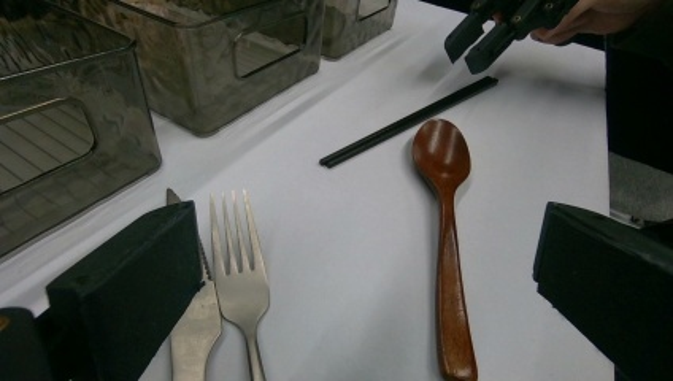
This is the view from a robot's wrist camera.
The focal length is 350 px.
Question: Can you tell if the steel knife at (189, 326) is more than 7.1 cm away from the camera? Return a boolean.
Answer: true

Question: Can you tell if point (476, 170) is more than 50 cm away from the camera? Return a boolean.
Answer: false

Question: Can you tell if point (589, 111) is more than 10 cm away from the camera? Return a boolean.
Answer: true

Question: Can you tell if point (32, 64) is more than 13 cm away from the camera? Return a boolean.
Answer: true

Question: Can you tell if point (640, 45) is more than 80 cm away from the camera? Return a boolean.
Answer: false

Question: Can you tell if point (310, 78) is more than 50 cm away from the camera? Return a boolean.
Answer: false

